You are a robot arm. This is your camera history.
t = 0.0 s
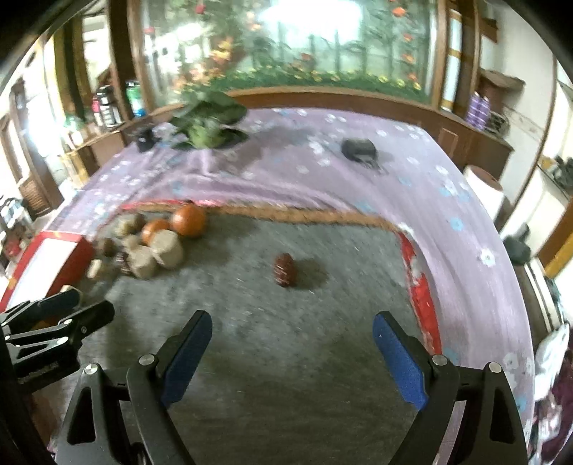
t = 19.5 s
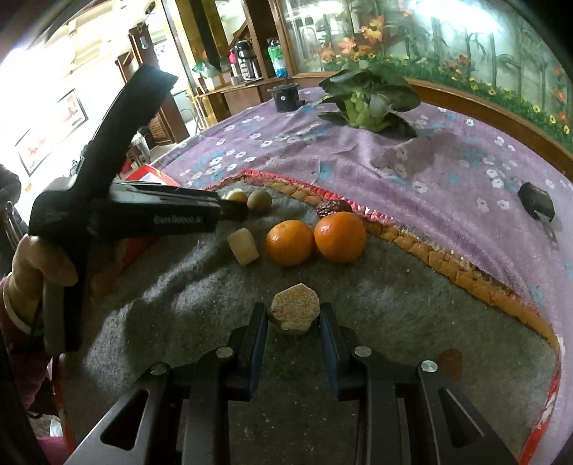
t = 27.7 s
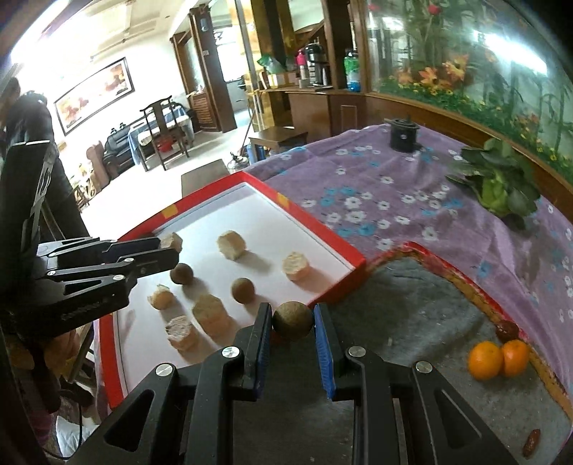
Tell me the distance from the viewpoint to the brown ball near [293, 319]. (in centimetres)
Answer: about 11.0 cm
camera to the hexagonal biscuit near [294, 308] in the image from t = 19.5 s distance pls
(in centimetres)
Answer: about 11.2 cm
